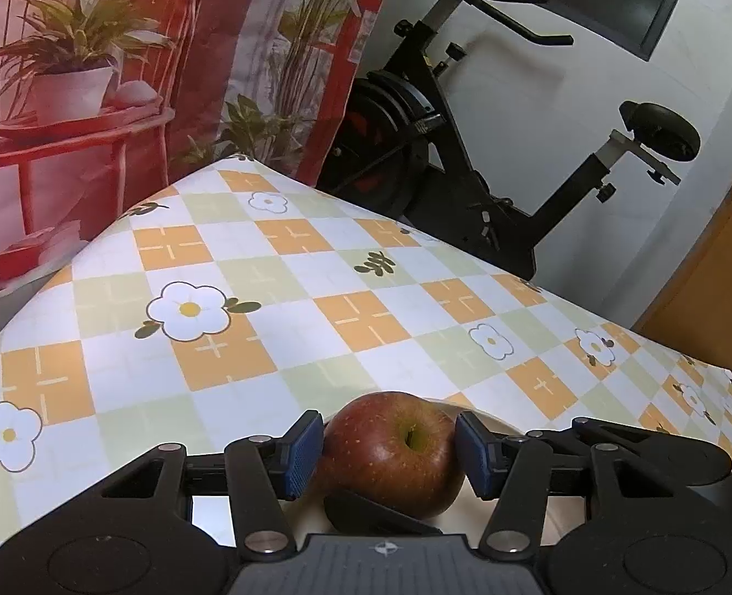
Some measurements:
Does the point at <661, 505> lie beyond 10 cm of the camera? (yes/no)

No

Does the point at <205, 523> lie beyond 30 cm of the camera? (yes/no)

No

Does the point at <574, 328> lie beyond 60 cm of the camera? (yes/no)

No

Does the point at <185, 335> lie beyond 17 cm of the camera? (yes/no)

Yes

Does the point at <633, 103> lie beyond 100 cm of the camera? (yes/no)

No

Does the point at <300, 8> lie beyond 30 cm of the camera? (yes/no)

Yes

